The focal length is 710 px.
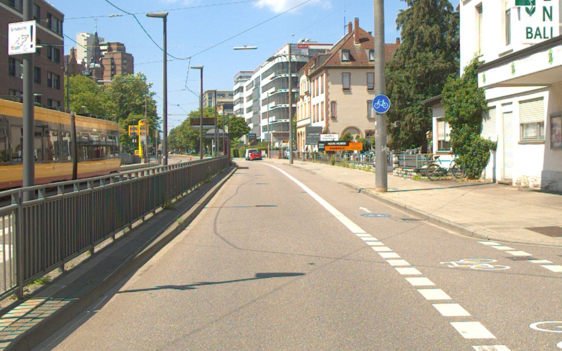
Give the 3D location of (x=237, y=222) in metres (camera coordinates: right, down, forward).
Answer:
(-0.93, 0.94, 15.13)

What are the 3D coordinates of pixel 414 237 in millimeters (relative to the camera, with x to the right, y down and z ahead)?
(2318, 1022, 12419)

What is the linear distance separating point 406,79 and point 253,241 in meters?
39.7

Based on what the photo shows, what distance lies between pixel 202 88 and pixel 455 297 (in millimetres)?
23929

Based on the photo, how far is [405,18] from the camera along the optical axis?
50513 mm

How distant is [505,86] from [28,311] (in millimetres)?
17682

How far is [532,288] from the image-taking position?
7448mm

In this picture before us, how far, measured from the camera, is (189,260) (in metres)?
9.82

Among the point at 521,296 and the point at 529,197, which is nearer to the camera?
the point at 521,296

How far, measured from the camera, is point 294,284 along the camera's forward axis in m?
7.85

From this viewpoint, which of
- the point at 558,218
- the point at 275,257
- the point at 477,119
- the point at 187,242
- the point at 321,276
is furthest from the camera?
the point at 477,119

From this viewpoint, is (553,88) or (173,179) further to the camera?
(553,88)

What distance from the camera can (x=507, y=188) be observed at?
23454 millimetres

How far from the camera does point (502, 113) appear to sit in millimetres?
25431

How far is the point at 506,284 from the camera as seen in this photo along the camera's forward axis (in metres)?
7.69

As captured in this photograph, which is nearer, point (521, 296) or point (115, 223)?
point (521, 296)

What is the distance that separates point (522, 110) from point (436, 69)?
84.8ft

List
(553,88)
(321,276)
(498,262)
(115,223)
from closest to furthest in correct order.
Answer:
(321,276) < (498,262) < (115,223) < (553,88)

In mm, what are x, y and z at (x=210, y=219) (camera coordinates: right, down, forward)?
(-1536, 922, 15676)

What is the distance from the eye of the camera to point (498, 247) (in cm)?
1065

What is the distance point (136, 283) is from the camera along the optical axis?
8.20 meters

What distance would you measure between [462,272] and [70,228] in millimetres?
4582

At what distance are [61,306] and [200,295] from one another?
60.1 inches
